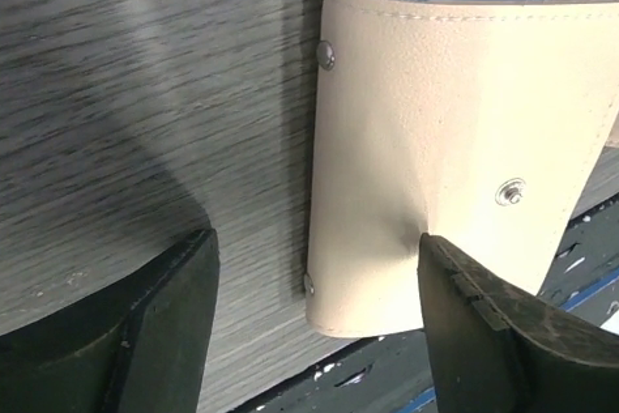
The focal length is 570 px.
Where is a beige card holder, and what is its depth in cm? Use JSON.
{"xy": [473, 89], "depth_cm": 12.9}
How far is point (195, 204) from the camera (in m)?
0.143
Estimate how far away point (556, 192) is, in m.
0.158
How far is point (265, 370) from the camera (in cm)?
19.4
